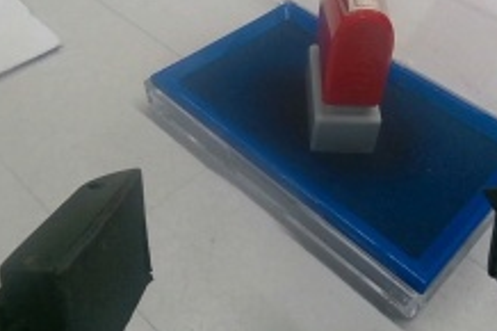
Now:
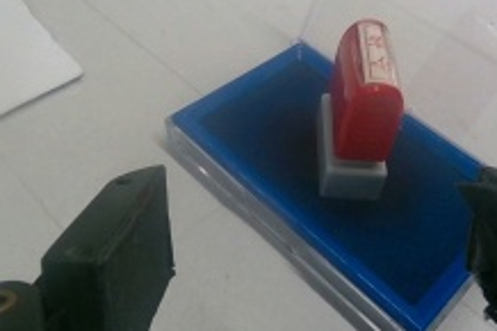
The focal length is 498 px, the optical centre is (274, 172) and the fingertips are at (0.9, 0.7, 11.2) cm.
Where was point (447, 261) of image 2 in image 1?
[451, 212]
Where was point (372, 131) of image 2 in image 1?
[361, 67]
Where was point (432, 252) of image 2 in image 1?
[434, 203]
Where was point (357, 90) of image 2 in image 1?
[342, 20]
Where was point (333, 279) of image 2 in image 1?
[329, 238]
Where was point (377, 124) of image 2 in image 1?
[365, 58]
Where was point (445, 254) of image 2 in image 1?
[449, 205]
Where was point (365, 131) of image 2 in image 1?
[353, 67]
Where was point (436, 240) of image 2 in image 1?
[439, 191]
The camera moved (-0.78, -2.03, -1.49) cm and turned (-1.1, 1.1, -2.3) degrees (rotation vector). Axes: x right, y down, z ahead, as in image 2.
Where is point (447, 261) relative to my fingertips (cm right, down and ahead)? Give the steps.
In image 1: (451, 212)
Lens distortion: small
With the camera's turn undone = (451, 212) rotated by (1.1, -1.1, 2.3) degrees = (439, 209)
Shift in y = 209 − 261 = -52 px
Pixels from centre = 209 − 172 = 37 px
Depth = (focal length × move down − pixels from centre × move ahead) / shift = (498 × (-2.03) − 37 × (-1.49)) / (-52) = (-1010.94 − (-55.13)) / (-52) = -955.81 / (-52) = 18.4 cm
Right of the camera = (x − centre x) × depth / focal length = (447 − 274) × 18.4 / 498 = 6.4 cm
Down from the camera = (y − centre y) × depth / focal length = (261 − 172) × 18.4 / 498 = 3.3 cm
Offset = (right, down, depth) − fingertips = (6.4, 3.3, 18.4) − (0.9, 0.7, 11.2) = (5.5, 2.6, 7.2) cm
Between the fingers? no
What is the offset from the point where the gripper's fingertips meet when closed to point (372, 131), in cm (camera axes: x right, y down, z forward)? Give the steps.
In image 1: (361, 67)
Lens distortion: small
With the camera's turn undone = (361, 67) rotated by (1.1, -1.1, 2.3) degrees = (356, 61)
Shift in y = 61 − 131 = -70 px
Pixels from centre = 61 − 172 = -111 px
Depth = (focal length × move down − pixels from centre × move ahead) / shift = (498 × (-2.03) − (-111) × (-1.49)) / (-70) = (-1010.94 − 165.39) / (-70) = -1176.33 / (-70) = 16.8 cm
Right of the camera = (x − centre x) × depth / focal length = (372 − 274) × 16.8 / 498 = 3.3 cm
Down from the camera = (y − centre y) × depth / focal length = (131 − 172) × 16.8 / 498 = -1.4 cm
Offset = (right, down, depth) − fingertips = (3.3, -1.4, 16.8) − (0.9, 0.7, 11.2) = (2.4, -2.1, 5.6) cm
Between the fingers? no
